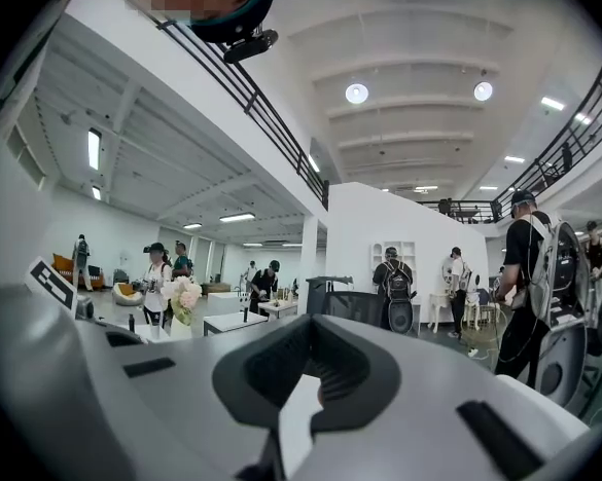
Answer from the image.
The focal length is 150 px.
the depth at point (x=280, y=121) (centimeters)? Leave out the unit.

251.6

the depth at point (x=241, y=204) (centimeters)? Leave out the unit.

374.1

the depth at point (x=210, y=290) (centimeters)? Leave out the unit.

599.3

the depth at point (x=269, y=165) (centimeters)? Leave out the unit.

207.0

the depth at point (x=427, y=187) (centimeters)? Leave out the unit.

653.6

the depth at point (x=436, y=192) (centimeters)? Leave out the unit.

675.3

